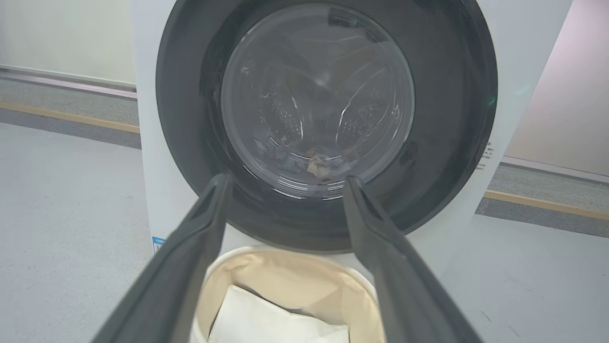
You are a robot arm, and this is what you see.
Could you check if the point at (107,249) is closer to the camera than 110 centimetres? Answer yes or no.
yes
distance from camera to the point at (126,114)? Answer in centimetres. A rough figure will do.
125 centimetres
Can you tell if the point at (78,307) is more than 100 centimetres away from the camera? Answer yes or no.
no
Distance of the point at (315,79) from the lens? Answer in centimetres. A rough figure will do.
44 centimetres
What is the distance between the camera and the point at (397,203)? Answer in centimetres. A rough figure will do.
45 centimetres
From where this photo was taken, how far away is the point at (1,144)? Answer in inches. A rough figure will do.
44 inches
